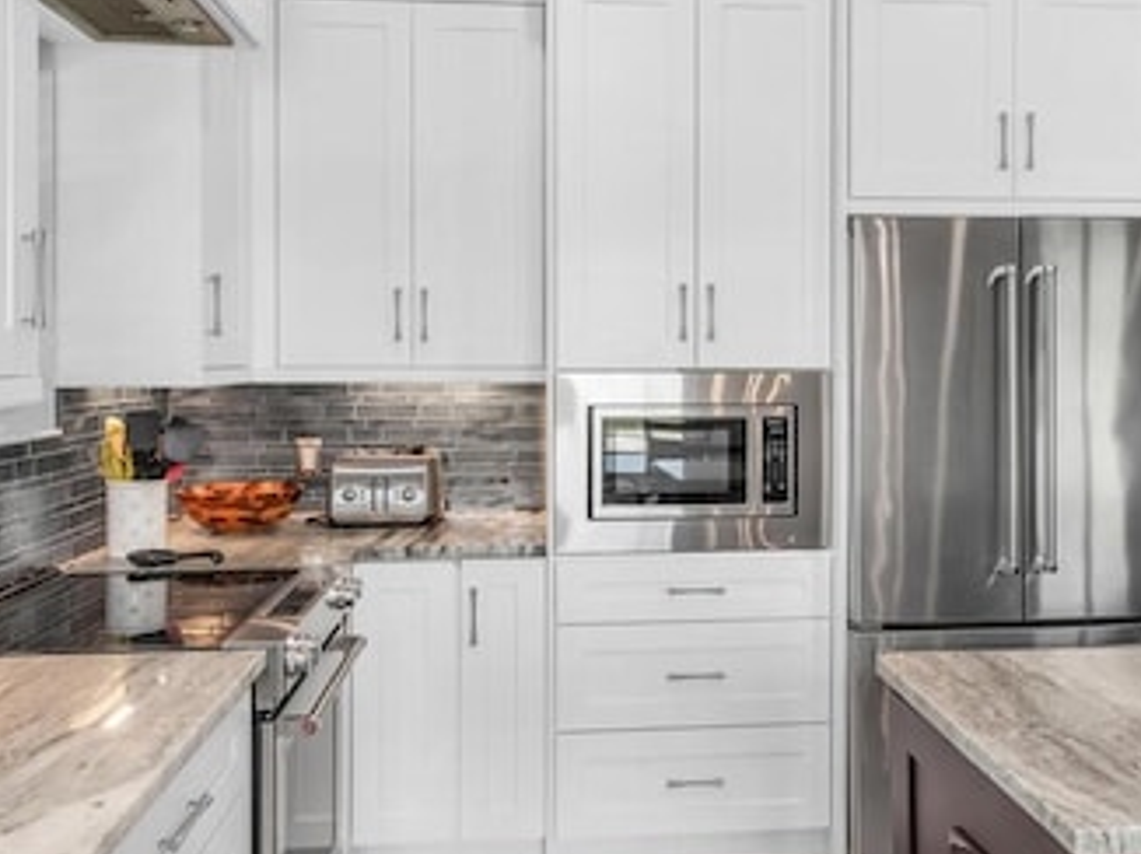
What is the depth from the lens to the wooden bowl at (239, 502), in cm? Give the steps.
Edges: (178, 503), (298, 499)
True span parallel to the image plane ≈ 33.5 cm
Span in pixels = √((298 − 178)² + (503 − 499)²) = 120 px
Focal length ≈ 1270 px
Depth = focal length × true span ÷ span in pixels = 1270 × 33.5 ÷ 120 = 354.5 cm
